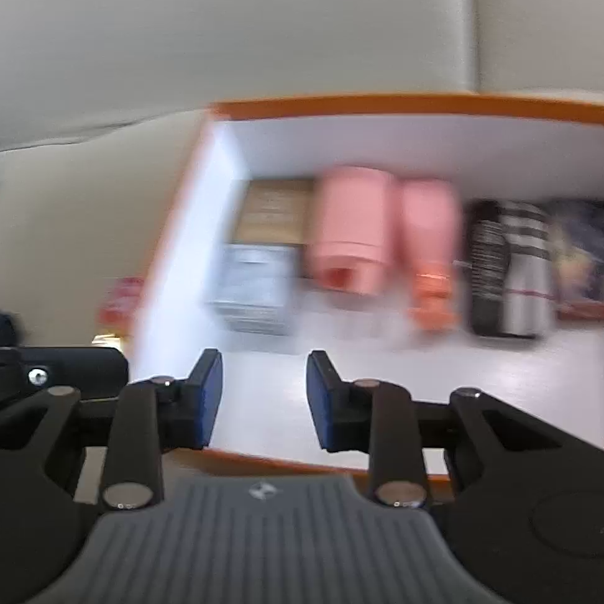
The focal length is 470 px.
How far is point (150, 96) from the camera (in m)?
0.562
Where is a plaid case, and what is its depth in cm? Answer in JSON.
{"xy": [510, 267], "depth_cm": 31.6}
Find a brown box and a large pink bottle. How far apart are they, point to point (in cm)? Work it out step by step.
Brown box: at (277, 211), depth ≈ 36.2 cm
Large pink bottle: at (352, 230), depth ≈ 32.8 cm
Difference across the image ≈ 5.6 cm
Depth difference = 36.2 - 32.8 = 3.4 cm
Straight-line distance = √(difference across the image² + depth difference²) = √(5.6² + 3.4²) = 6.6 cm
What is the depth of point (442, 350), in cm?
30.4
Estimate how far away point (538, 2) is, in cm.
38.0
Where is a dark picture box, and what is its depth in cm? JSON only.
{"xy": [591, 255], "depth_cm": 30.2}
